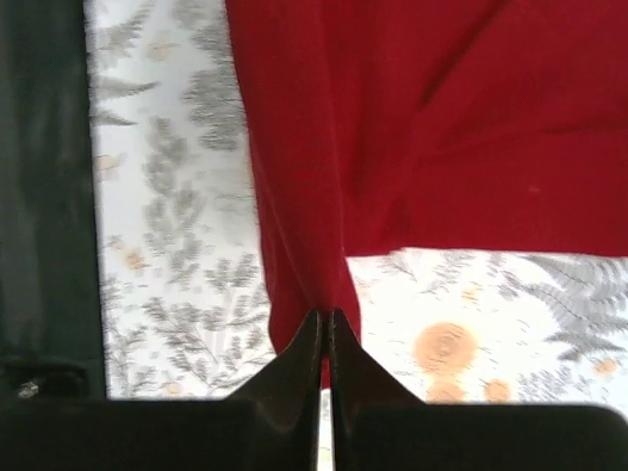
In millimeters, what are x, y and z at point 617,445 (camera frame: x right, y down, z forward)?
(21, 14, 30)

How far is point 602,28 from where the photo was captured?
26.8 centimetres

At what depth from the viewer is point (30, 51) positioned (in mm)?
275

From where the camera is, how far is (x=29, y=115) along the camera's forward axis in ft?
0.931

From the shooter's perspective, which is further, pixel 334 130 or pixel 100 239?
pixel 100 239

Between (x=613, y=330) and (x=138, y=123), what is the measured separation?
347mm

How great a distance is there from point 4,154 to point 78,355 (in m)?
0.139

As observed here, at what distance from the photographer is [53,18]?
27.0cm

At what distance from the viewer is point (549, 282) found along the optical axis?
0.312 metres

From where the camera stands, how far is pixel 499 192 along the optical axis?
28.9cm

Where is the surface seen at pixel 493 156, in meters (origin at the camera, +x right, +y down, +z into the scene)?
(0.110, -0.048, 0.284)

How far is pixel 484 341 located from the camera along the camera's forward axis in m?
0.323

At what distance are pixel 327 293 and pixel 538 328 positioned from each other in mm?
236

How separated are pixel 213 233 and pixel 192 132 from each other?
6.3 cm

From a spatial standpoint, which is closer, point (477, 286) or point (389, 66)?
point (389, 66)

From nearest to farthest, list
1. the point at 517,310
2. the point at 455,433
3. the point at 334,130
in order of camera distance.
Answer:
the point at 455,433
the point at 334,130
the point at 517,310

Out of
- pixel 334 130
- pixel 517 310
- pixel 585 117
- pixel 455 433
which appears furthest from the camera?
pixel 517 310

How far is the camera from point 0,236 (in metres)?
0.303

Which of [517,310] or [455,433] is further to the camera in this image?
[517,310]

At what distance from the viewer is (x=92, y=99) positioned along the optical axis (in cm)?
28.2

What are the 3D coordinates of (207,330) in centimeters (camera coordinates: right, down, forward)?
(-7.2, 6.5, 32.0)

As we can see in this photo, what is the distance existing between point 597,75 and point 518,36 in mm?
56
